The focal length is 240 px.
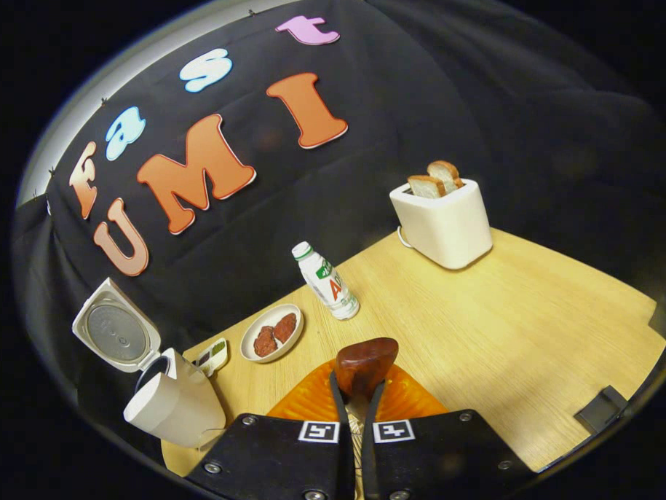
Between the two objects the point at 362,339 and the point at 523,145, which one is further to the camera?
the point at 523,145

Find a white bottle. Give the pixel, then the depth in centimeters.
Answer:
(326, 280), 42.2 centimeters

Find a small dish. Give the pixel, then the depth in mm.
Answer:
(214,356), 565 mm

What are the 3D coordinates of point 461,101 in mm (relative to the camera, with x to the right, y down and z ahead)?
(445, -619, 580)

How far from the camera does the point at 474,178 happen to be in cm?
70.7

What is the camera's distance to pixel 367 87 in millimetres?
566

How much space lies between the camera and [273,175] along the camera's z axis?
25.26 inches

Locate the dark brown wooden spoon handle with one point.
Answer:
(366, 360)

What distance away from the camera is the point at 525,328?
0.693 feet

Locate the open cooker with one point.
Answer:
(172, 408)

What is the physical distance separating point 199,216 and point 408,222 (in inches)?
24.22

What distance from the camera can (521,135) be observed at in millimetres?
447

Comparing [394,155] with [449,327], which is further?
[394,155]

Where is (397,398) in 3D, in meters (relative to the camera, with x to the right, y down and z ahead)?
(0.027, 0.077, 0.083)

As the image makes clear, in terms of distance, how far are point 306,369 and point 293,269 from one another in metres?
0.43

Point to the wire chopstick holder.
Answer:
[357, 425]

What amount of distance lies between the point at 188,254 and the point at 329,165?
1.862ft

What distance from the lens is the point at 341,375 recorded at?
0.305ft

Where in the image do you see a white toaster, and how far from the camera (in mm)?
[444, 222], 351 mm

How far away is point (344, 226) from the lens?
2.401ft

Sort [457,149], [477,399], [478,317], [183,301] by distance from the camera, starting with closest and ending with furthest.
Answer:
[477,399] → [478,317] → [457,149] → [183,301]

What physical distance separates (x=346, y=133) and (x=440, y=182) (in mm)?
411

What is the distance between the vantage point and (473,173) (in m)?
0.70
